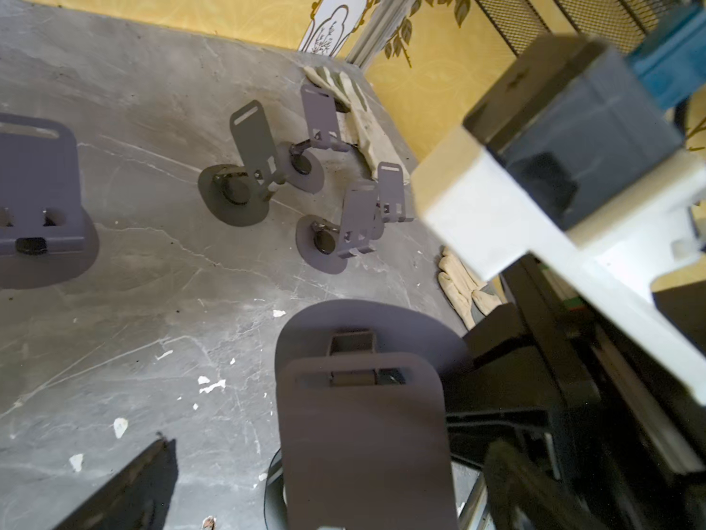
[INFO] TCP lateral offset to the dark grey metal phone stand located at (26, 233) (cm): 20 to the left
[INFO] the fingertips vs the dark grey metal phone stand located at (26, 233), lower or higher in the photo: lower
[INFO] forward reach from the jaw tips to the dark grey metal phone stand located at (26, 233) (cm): 14
